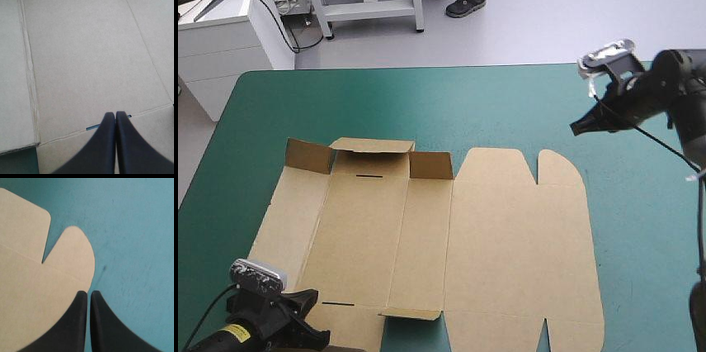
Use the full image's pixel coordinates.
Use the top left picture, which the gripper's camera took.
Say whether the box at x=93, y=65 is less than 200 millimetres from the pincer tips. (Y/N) Y
